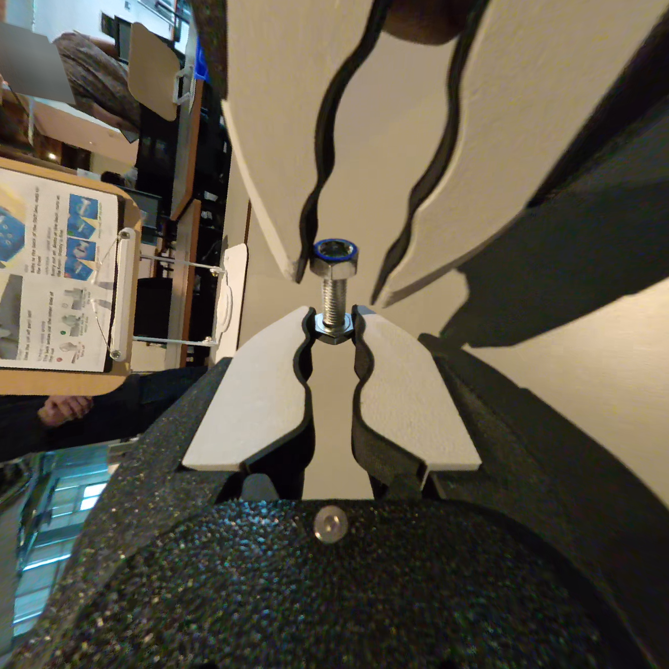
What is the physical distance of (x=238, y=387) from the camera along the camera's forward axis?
0.083 meters

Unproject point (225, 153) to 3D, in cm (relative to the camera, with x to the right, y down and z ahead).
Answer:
(-75.6, -125.7, 194.9)

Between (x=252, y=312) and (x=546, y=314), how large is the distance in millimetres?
363

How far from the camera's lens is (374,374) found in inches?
3.50

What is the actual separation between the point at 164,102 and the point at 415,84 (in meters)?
1.935

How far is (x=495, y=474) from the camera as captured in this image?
6.3 cm

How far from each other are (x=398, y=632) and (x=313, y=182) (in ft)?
0.288

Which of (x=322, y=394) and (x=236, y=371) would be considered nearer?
(x=236, y=371)

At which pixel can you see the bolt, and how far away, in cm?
[333,303], 11.1 cm

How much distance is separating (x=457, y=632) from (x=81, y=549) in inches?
2.46

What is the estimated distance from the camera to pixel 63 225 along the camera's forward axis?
1.384ft

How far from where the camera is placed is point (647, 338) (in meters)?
0.095

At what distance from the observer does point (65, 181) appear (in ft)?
1.371

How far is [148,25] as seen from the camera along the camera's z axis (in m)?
4.091

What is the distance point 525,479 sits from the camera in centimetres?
6.2

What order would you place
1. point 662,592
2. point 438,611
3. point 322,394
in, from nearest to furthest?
point 438,611 → point 662,592 → point 322,394

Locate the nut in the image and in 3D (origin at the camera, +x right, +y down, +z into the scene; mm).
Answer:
(336,258), at (1, -26, 97)

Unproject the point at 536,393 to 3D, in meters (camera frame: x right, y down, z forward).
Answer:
(0.086, 0.025, 0.120)

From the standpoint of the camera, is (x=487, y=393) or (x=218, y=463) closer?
(x=218, y=463)
